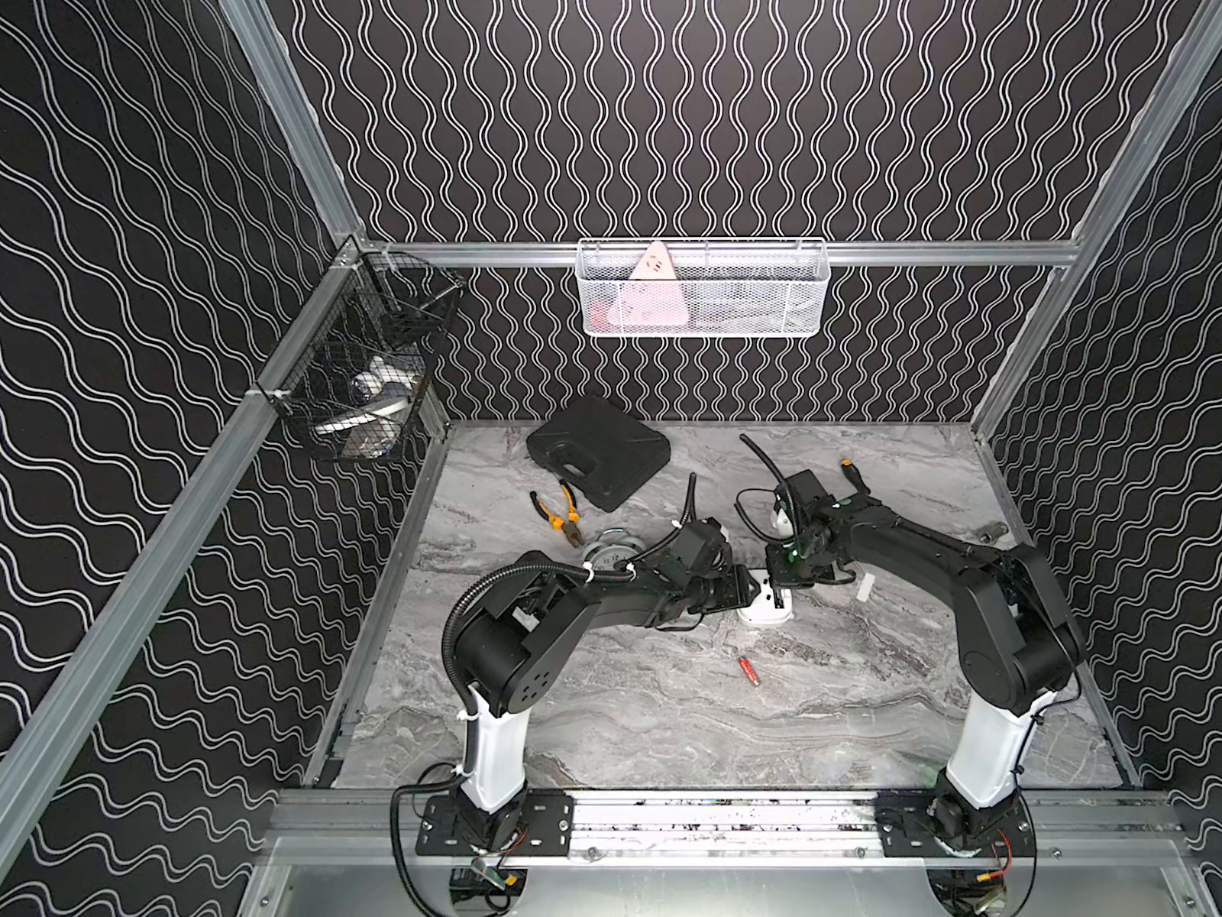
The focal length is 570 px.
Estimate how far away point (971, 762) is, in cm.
62.1
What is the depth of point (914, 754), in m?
0.823
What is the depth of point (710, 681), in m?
0.888
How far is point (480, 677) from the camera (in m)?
0.520
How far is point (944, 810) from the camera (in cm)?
67.4
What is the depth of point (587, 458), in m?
1.093
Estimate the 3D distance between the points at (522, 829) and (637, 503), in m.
0.559
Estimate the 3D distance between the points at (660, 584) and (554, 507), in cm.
45.0
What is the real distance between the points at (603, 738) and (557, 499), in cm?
45.7
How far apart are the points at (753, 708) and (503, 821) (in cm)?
38.2
